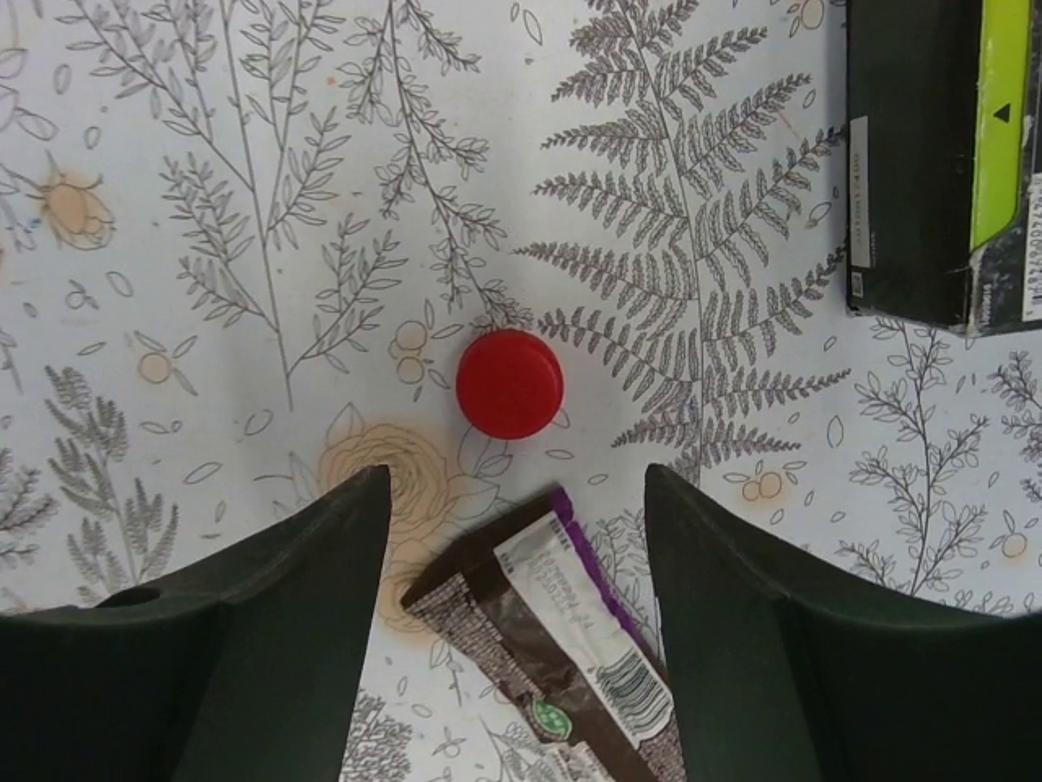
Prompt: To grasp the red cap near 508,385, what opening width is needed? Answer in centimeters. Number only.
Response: 3.2

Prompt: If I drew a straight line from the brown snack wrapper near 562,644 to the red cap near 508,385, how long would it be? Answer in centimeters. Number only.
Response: 8.2

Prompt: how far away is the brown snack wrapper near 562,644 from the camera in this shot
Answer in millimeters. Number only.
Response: 198

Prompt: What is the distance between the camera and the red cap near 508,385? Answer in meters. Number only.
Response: 0.187

